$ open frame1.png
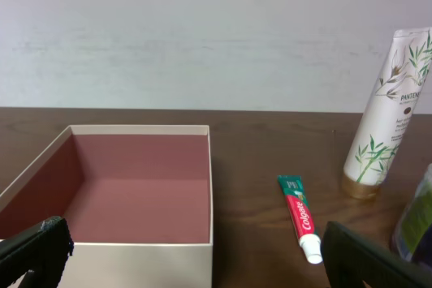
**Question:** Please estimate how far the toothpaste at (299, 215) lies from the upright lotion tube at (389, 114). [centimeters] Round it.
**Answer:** 15 cm

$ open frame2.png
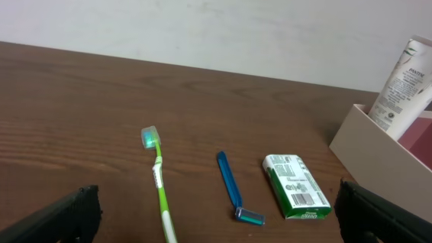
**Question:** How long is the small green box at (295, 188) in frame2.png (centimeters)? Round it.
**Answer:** 9 cm

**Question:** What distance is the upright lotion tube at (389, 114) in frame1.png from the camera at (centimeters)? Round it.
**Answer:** 29 cm

